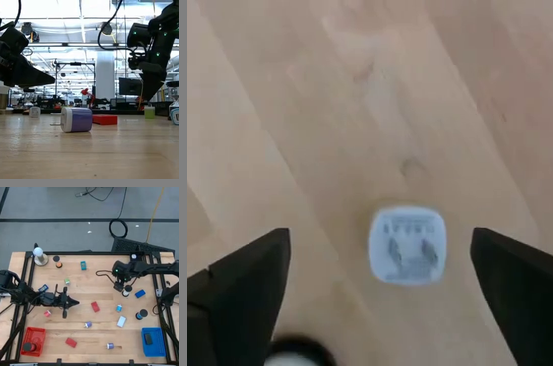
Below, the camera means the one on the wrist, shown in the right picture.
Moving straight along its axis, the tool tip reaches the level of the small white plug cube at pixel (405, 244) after 3 centimeters.
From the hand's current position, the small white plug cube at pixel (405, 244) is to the right.
